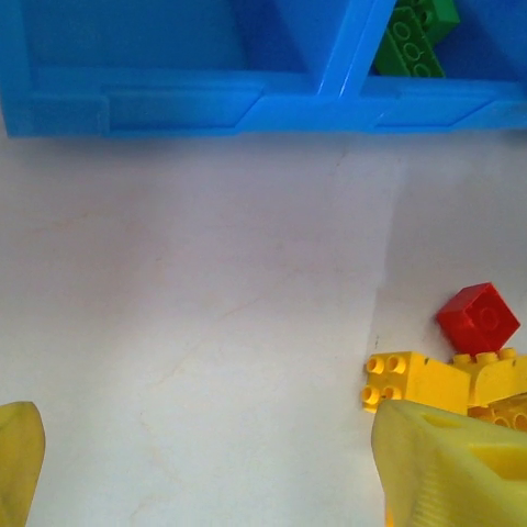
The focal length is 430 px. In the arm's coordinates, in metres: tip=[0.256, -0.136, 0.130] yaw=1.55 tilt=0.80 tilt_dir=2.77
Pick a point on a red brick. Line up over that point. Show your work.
Red brick: at (477, 317)
Going straight down, the gripper lands at: (124, 407)
Error right in the picture: about 0.197 m
Error up in the picture: about 0.044 m
Picture right, in the arm's axes = (cos(yaw), sin(yaw)) = (cos(1.55), sin(1.55)) = (0.021, 1.000)
Picture up, in the arm's axes = (-sin(yaw), cos(yaw)) = (-1.000, 0.021)
Move = error right * picture right + error up * picture up = 0.197 * (0.021, 1.000) + 0.044 * (-1.000, 0.021) = (-0.040, 0.198) m
Goal = tip + move = (0.256, -0.136) + (-0.040, 0.198) = (0.216, 0.062) m
Distance to move = sqrt((-0.040)^2 + 0.198^2) = 0.202 m
Lined up before the move (within 0.02 m)? 0.202 >= 0.02, so no
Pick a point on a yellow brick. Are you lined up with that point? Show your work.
Yellow brick: at (403, 379)
Going straight down, the gripper lands at: (124, 407)
Error right in the picture: about 0.134 m
Error up in the picture: about 0.010 m
Picture right, in the arm's axes = (cos(yaw), sin(yaw)) = (cos(1.55), sin(1.55)) = (0.021, 1.000)
Picture up, in the arm's axes = (-sin(yaw), cos(yaw)) = (-1.000, 0.021)
Move = error right * picture right + error up * picture up = 0.134 * (0.021, 1.000) + 0.010 * (-1.000, 0.021) = (-0.007, 0.134) m
Goal = tip + move = (0.256, -0.136) + (-0.007, 0.134) = (0.249, -0.002) m
Distance to move = sqrt((-0.007)^2 + 0.134^2) = 0.134 m
Lined up (within 0.02 m)? 0.134 >= 0.02, so no
